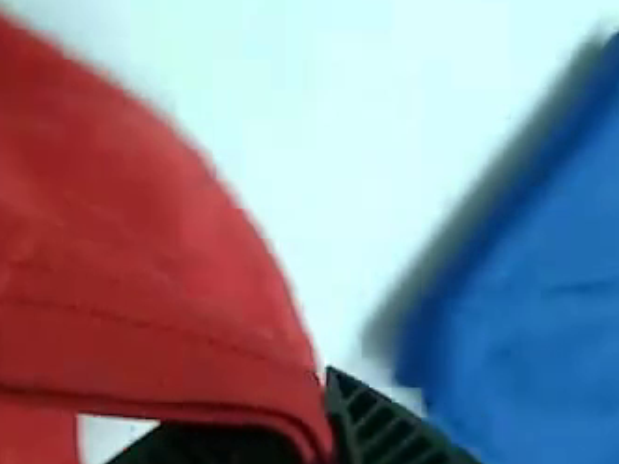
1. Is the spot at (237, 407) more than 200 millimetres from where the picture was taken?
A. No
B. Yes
A
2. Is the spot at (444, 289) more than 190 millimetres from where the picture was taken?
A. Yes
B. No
A
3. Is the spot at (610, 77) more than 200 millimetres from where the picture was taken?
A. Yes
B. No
A
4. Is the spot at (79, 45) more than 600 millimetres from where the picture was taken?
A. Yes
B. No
B
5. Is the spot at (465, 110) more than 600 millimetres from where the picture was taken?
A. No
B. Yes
A
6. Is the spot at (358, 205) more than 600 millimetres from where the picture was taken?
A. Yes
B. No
B
